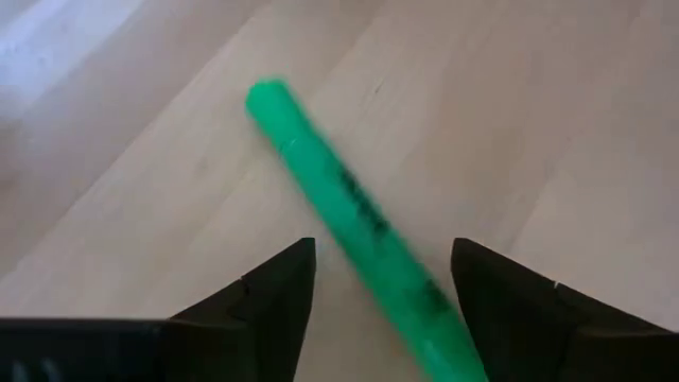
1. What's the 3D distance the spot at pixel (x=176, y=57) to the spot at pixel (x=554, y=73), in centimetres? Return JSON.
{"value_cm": 15.4}
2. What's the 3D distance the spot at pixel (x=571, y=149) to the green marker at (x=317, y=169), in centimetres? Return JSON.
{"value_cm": 9.3}
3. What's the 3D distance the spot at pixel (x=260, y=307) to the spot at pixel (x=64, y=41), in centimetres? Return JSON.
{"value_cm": 15.8}
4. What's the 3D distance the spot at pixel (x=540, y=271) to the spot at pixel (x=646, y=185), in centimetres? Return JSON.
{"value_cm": 5.2}
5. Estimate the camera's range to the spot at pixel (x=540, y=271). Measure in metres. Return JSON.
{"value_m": 0.111}
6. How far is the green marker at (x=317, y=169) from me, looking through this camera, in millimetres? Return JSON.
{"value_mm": 114}
